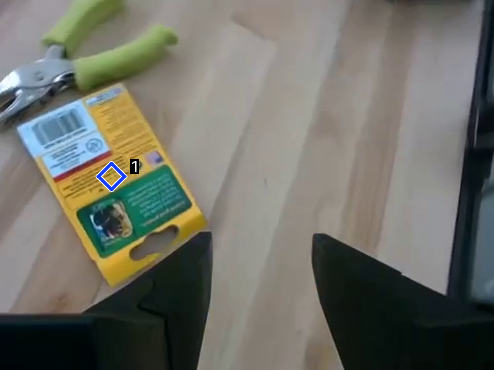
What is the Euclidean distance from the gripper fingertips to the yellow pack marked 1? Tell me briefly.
The fingertips are 12.8 centimeters from the yellow pack marked 1.
